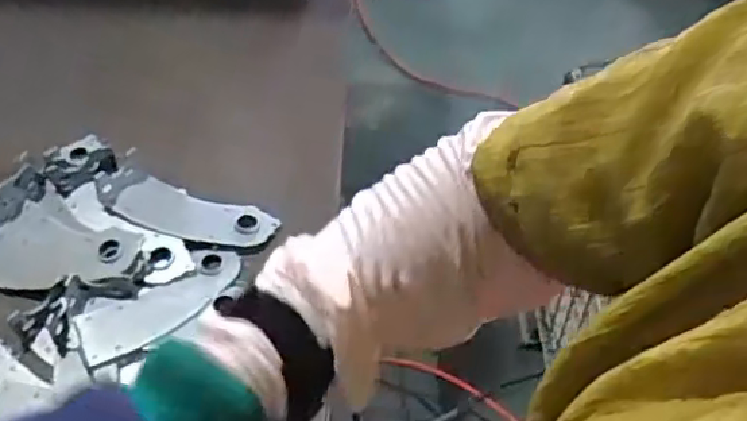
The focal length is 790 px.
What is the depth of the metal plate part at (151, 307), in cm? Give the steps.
Opposite edges: (80, 347), (240, 259)
Physical span ~ 17.8 cm
Span in pixels = sqrt((240 - 80)**2 + (347 - 259)**2) = 183 px
Depth = focal length * physical span / span in pixels = 790 * 17.8 / 183 = 76.8 cm
